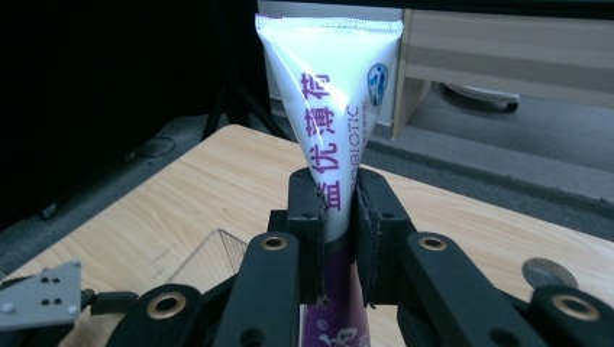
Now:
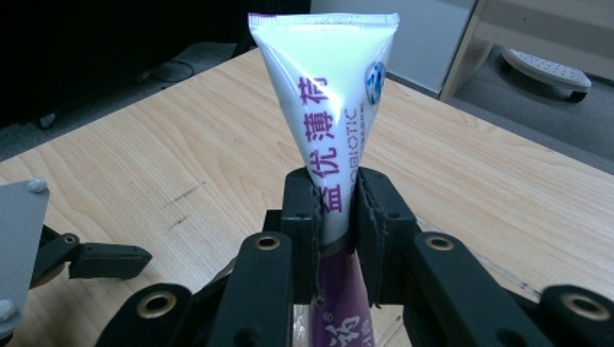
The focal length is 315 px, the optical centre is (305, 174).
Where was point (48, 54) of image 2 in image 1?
[47, 154]
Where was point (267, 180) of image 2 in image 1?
[215, 235]
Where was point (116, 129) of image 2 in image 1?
[113, 218]
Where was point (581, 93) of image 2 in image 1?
[514, 104]
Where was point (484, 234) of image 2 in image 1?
hidden
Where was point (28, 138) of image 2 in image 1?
[32, 229]
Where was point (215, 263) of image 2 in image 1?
hidden
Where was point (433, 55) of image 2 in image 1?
hidden
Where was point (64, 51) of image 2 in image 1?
[60, 149]
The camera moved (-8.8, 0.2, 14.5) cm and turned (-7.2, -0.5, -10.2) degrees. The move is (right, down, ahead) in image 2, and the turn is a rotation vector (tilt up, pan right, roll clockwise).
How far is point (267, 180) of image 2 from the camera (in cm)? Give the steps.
Match in image 1: (215, 235)
Lens distortion: small
With the camera's turn undone = (215, 235) rotated by (7.2, 0.5, 10.2) degrees = (213, 179)
Disparity in x = 213 - 267 = -54 px
Pixels from centre = 213 - 305 = -92 px
Depth = (focal length * move right - pixels from centre * move ahead) / disparity = (315 * (-8.8) - (-92) * 14.5) / (-54) = (-2772 - (-1334)) / (-54) = -1438 / (-54) = 26.6 cm
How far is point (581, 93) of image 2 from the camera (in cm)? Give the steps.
Match in image 1: (514, 104)
Lens distortion: small
With the camera's turn undone = (514, 104) rotated by (7.2, 0.5, 10.2) degrees = (537, 101)
Disparity in x = 537 - 581 = -44 px
Pixels from centre = 537 - 305 = 232 px
Depth = (focal length * move right - pixels from centre * move ahead) / disparity = (315 * (-8.8) - 232 * 14.5) / (-44) = (-2772 - 3364) / (-44) = -6136 / (-44) = 139.5 cm
